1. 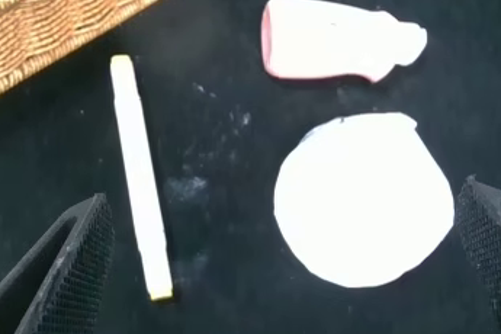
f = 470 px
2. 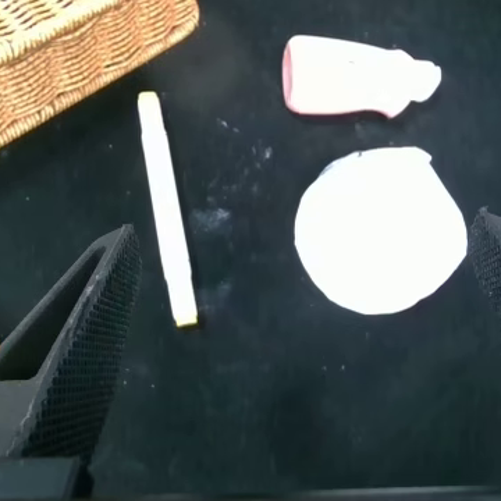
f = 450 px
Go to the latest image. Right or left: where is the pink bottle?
right

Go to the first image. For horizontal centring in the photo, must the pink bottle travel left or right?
left

